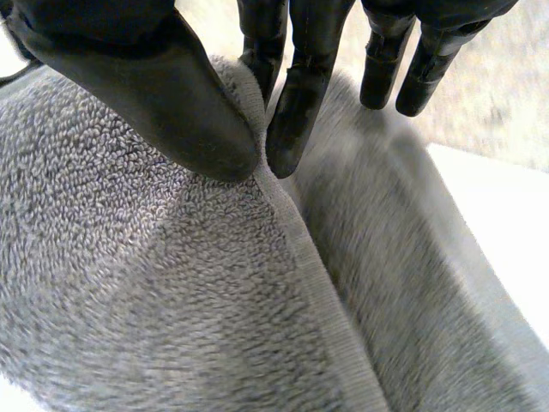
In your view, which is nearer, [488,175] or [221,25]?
[488,175]

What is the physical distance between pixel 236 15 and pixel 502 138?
59.6cm

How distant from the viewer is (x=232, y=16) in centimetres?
76.4

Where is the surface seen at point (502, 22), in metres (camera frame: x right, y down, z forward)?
(0.349, -0.273, 0.506)

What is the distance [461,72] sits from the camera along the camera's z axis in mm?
553

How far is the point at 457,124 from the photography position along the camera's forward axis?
578mm

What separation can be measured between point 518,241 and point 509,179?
0.197 m

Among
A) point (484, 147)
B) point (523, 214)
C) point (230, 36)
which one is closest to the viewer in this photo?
point (523, 214)

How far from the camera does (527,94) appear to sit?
51.4 centimetres

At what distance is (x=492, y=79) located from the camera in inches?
20.95

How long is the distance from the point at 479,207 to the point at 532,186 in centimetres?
15.3

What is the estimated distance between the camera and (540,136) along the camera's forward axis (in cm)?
52.0

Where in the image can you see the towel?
(129, 283)

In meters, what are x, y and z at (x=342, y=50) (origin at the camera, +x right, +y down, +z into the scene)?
(0.137, -0.295, 0.649)

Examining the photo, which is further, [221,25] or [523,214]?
[221,25]

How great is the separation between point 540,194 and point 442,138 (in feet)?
0.608

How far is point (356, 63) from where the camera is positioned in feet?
2.110

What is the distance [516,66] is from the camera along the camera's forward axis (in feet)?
1.678
